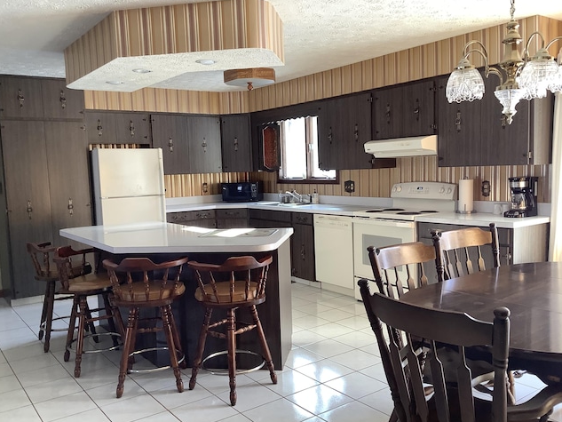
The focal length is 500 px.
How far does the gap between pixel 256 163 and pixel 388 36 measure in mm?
2989

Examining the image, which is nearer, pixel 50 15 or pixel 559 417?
pixel 559 417

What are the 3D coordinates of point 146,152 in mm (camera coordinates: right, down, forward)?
(-1573, -683, 5796)

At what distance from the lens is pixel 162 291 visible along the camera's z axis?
10.0 ft

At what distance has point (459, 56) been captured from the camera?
4.30m

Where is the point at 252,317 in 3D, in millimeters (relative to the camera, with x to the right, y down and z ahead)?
(-181, 680, 3175)

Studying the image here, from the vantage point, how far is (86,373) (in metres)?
3.42

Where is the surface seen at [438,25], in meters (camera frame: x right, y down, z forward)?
(1.25, -1.48, 3.97)

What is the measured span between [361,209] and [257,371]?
2.44 metres

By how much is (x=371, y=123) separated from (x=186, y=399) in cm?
335

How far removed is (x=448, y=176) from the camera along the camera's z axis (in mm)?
4760

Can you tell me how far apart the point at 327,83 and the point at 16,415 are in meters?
4.38

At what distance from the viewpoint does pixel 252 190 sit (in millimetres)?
6867

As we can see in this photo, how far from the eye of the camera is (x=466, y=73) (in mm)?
2318

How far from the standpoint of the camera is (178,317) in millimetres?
3471

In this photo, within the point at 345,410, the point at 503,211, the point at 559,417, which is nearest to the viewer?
the point at 559,417

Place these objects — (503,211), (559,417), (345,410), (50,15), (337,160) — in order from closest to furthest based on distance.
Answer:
(559,417)
(345,410)
(50,15)
(503,211)
(337,160)

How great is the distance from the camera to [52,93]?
5.50 metres

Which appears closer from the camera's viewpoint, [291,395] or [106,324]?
[291,395]

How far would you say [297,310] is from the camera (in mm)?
4788

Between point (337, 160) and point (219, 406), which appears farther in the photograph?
point (337, 160)

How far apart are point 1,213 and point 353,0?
439 centimetres

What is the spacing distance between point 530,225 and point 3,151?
5.10m
